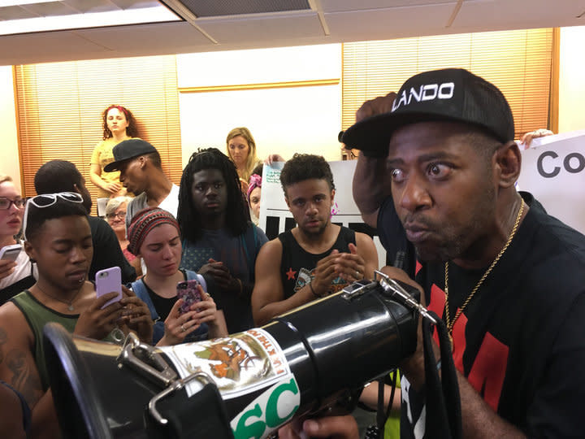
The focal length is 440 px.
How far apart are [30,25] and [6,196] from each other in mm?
1918

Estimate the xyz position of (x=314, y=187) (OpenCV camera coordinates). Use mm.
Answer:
(96, -143, 1942)

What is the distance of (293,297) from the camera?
1770 millimetres

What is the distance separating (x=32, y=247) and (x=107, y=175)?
4.32 m

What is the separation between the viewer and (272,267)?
191 centimetres

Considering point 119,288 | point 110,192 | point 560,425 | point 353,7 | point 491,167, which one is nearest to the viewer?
point 560,425

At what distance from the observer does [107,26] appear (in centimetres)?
320

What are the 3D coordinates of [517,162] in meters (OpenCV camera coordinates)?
(0.45, -0.11, 0.87)

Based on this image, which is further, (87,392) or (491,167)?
(491,167)

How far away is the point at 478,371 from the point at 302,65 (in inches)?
205

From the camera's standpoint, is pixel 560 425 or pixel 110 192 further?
pixel 110 192

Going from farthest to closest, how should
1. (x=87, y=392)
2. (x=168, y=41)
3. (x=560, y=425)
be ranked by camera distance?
(x=168, y=41) → (x=560, y=425) → (x=87, y=392)

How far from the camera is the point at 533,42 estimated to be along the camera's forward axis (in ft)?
16.9

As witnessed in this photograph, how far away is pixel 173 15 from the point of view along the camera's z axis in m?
3.06

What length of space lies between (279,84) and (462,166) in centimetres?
514

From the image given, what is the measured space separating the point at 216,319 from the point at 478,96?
3.78 ft

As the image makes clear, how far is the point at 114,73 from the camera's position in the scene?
6.07m

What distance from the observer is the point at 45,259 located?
1.42 metres

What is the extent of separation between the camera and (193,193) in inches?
83.5

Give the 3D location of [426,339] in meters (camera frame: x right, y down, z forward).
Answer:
(0.22, 0.20, 0.72)

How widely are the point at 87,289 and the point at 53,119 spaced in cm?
578

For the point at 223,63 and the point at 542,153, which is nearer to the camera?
the point at 542,153

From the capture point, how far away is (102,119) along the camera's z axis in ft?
19.4
